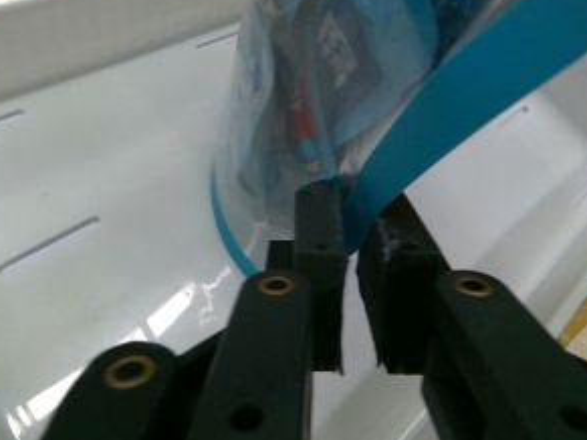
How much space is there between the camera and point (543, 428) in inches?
1.81

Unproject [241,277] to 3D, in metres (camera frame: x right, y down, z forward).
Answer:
(-0.020, 0.022, 0.166)

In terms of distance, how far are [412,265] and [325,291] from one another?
0.052 ft

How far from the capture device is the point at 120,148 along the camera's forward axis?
17.5cm

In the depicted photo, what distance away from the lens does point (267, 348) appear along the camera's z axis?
0.059 metres

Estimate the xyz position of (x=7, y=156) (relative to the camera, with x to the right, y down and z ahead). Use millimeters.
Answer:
(-105, -23, 161)

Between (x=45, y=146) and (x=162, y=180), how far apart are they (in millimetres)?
45

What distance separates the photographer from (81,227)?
158 mm

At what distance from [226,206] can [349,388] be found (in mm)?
80

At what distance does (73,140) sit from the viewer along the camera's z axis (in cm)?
17.1

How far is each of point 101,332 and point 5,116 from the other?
0.304ft

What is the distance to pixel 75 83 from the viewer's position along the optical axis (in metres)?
0.182

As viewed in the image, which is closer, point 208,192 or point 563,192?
point 208,192

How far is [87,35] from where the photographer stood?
0.569ft

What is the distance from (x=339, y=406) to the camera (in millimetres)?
155

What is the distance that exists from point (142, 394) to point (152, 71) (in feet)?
0.563

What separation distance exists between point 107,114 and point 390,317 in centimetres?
15.1

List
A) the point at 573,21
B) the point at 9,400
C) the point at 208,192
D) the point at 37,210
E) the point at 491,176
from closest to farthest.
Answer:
the point at 573,21 < the point at 9,400 < the point at 37,210 < the point at 208,192 < the point at 491,176

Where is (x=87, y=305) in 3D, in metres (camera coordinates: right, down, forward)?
(-0.068, 0.029, 0.147)

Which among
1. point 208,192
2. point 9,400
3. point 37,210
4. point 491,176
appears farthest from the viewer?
point 491,176

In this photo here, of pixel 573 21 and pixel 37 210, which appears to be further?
pixel 37 210

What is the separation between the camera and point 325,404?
15.4cm

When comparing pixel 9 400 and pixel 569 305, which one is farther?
pixel 569 305
